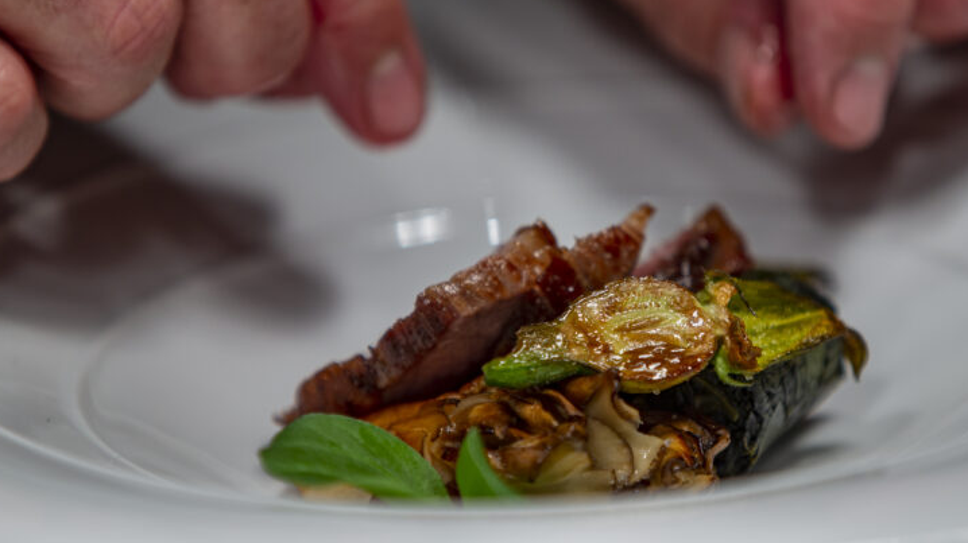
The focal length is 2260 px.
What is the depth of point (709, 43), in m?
0.51
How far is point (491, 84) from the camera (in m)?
0.54
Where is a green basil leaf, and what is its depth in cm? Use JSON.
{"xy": [351, 458], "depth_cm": 35.8}
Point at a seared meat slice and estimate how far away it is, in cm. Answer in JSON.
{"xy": [473, 318], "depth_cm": 37.3}
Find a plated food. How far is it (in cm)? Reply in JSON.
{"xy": [576, 371], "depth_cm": 35.7}
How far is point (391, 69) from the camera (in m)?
0.47
